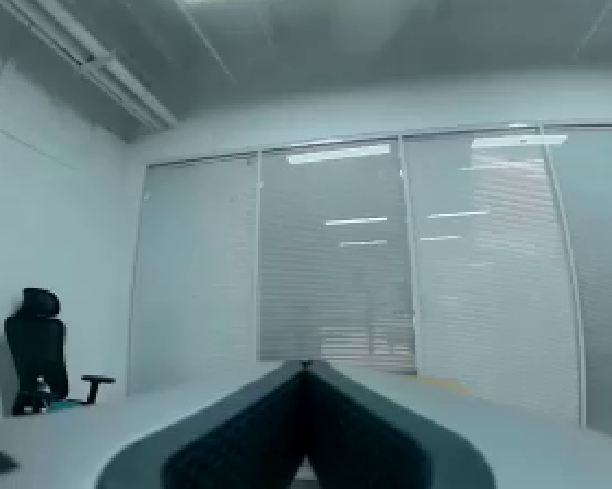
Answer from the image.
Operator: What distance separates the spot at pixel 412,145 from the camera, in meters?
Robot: 2.277 meters
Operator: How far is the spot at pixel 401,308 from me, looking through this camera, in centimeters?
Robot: 210.9 centimeters
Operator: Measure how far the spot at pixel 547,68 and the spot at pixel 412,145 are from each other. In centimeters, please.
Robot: 140.5 centimeters
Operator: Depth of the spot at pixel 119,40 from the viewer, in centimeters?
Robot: 251.5 centimeters
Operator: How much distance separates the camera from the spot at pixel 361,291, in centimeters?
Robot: 218.9 centimeters
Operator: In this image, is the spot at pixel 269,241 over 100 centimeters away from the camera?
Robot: yes
